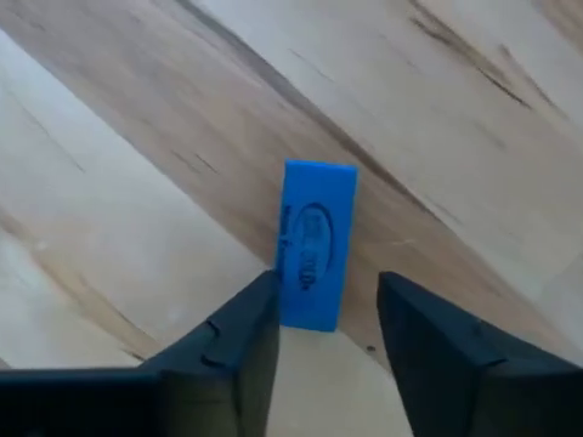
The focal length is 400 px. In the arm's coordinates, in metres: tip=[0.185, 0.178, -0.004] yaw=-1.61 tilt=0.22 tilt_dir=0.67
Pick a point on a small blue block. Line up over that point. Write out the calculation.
Small blue block: pixel (320, 183)
Spot straight below the gripper: (335, 286)
Error right in the image ≈ -0.005 m
Error up in the image ≈ 0.028 m
Image right, in the arm's axes = (cos(yaw), sin(yaw)) = (cos(-1.61), sin(-1.61)) = (-0.039, -0.999)
Image up, in the arm's axes = (-sin(yaw), cos(yaw)) = (0.999, -0.039)
Move = error right · image right + error up · image up = -0.005 · (-0.039, -0.999) + 0.028 · (0.999, -0.039) = (0.028, 0.004) m
New position = tip + move = (0.185, 0.178) + (0.028, 0.004) = (0.213, 0.182) m
Distance to move = √(0.028² + 0.004²) = 0.028 m
Lined up to begin with (within 0.02 m)? 0.028 ≥ 0.02, so no
